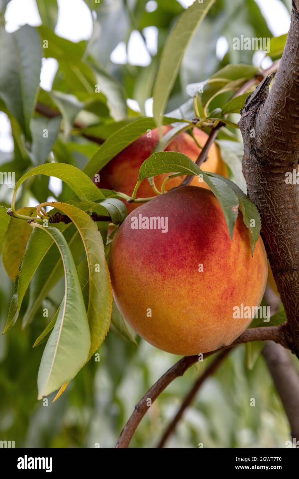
Hey, how wide's the ripe peach at (180, 275)? [millimetres] No need to be exact.
=> approx. 74 mm
I need to know which is nearer the camera, the green leaf at (66, 329) or the yellowing leaf at (16, 242).
=> the green leaf
what depth is the ripe peach at (180, 275) at
[millimetres] No need to be exact.
=> approx. 336 mm
